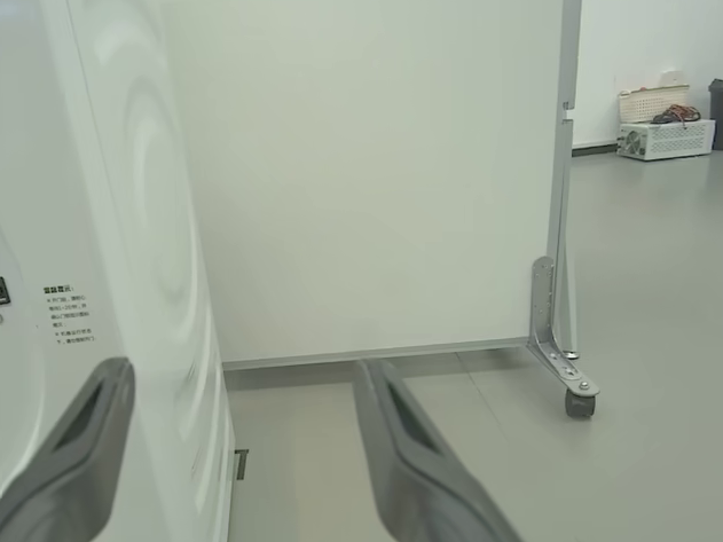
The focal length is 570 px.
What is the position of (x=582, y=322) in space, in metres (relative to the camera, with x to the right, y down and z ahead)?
(0.478, 0.121, 1.414)

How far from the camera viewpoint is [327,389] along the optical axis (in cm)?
115.9

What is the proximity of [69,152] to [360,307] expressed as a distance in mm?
778

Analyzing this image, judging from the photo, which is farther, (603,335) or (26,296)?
(603,335)

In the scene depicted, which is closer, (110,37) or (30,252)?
(30,252)

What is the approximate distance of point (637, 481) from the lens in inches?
35.08

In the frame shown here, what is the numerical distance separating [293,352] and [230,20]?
57.0 centimetres

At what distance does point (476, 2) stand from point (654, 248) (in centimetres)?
116.7

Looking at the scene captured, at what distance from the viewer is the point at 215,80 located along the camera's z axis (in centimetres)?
91.8

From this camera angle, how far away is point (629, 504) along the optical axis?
33.17 inches

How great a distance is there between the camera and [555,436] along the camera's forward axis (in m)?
0.999

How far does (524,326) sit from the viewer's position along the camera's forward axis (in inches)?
45.86

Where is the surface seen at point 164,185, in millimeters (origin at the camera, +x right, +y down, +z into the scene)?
(-212, -97, 612)

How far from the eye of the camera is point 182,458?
0.502 meters

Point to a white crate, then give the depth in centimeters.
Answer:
(659,134), 288.1 centimeters

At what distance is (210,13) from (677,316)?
115.1 centimetres

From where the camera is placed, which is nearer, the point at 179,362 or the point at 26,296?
the point at 26,296

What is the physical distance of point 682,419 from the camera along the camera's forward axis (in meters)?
1.043
